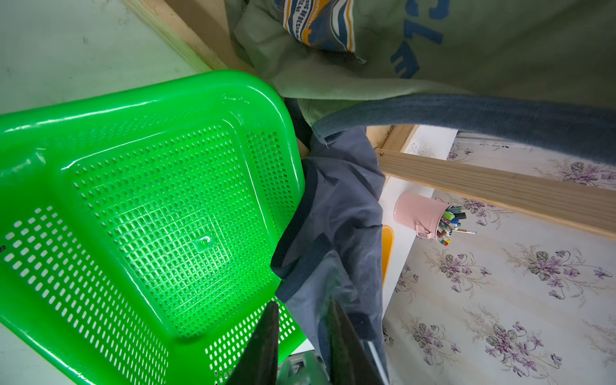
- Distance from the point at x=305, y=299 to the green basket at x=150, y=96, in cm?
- 20.0 centimetres
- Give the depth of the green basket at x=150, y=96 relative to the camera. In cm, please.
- 16.7 centimetres
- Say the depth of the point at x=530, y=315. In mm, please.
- 561 millimetres
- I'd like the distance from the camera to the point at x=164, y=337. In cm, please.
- 31.1 centimetres
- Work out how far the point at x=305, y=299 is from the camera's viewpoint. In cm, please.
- 19.1 centimetres
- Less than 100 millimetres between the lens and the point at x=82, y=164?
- no
